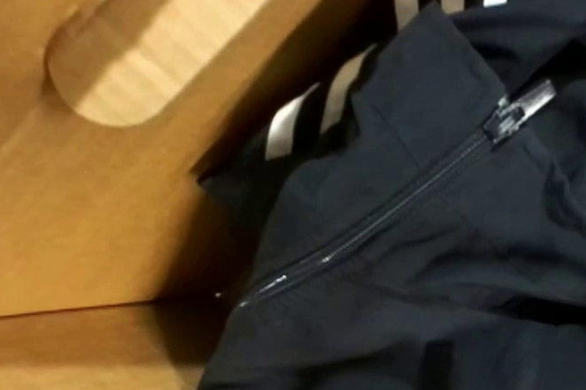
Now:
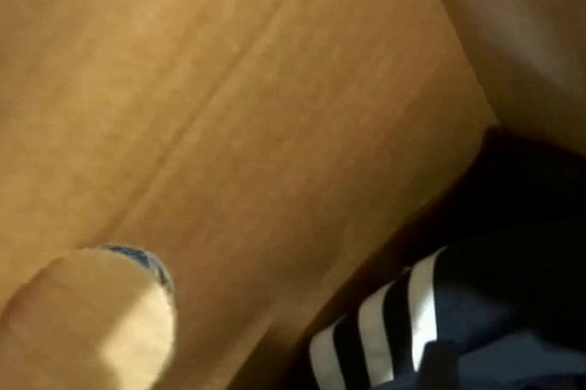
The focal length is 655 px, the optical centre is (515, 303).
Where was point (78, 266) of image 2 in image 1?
out of view
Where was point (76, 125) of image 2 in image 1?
out of view
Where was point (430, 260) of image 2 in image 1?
out of view
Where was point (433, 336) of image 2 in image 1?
out of view
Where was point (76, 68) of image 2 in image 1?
out of view
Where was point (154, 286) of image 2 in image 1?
out of view
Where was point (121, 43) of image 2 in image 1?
out of view
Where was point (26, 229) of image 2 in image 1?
out of view
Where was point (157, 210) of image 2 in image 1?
out of view
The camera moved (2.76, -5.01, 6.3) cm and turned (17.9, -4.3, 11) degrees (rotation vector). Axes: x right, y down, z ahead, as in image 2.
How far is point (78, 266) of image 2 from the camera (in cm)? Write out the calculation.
Match in image 1: out of view, so can't triangulate
Depth by eye ≈ 13.4 cm
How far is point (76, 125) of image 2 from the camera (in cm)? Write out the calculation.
Match in image 1: out of view, so can't triangulate
Depth by eye ≈ 12.0 cm
